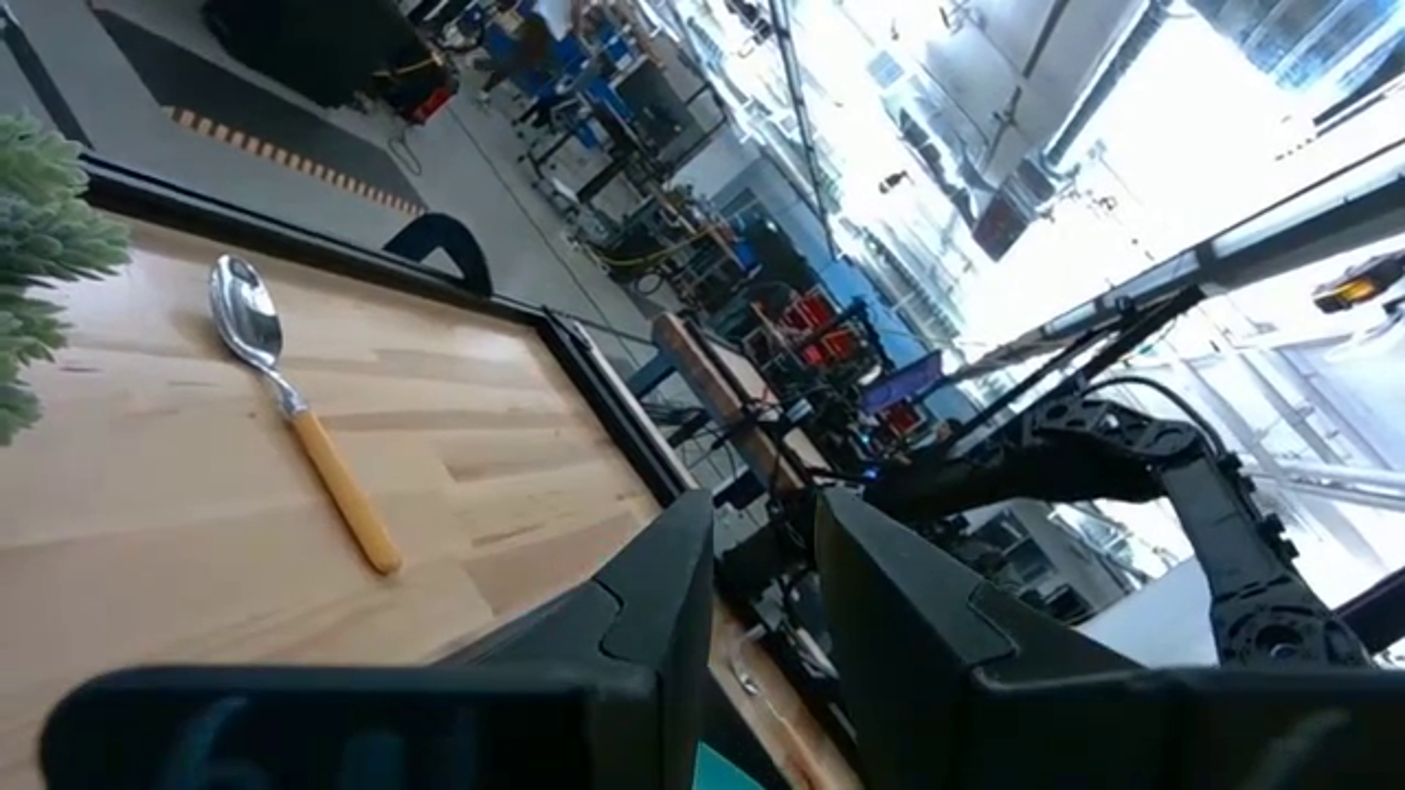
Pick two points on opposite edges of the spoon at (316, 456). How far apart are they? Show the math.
Physical size ≈ 18.5 cm
Edges: (218, 261), (371, 565)
Size in the image = √((371 − 218)² + (565 − 261)²) = 340 px
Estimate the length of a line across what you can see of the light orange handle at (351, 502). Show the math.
Physical size ≈ 9.8 cm
Edges: (300, 414), (392, 571)
Size in the image = √((392 − 300)² + (571 − 414)²) = 182 px
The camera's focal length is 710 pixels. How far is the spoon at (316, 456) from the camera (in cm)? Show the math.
Distance = focal length × physical size / size in the image = 710 × 18.5 / 340 = 38.6 cm
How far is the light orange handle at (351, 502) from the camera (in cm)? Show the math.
Distance = focal length × physical size / size in the image = 710 × 9.8 / 182 = 38.2 cm
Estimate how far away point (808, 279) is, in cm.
509.1
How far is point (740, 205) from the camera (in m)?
5.265
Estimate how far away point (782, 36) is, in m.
5.061
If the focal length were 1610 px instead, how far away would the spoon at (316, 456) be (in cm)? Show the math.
Distance = focal length × physical size / size in the image = 1610 × 18.5 / 340 = 87.6 cm
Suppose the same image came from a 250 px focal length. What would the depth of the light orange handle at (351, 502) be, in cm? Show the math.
Distance = focal length × physical size / size in the image = 250 × 9.8 / 182 = 13.5 cm
